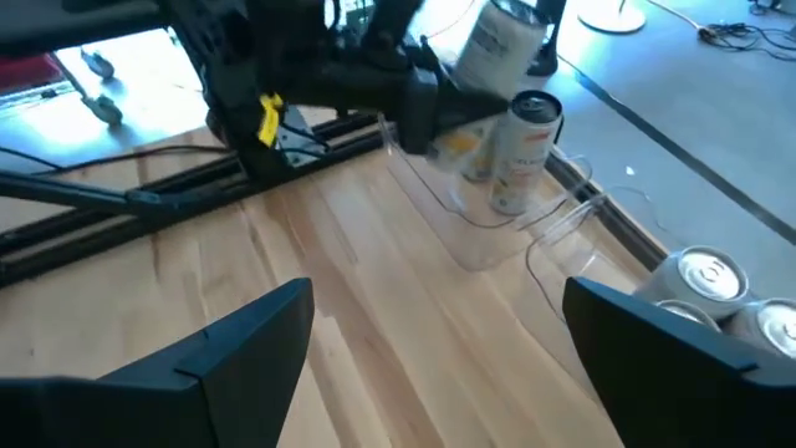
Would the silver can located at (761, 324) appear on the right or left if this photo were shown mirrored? left
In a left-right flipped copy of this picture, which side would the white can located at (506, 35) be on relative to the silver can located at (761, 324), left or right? right
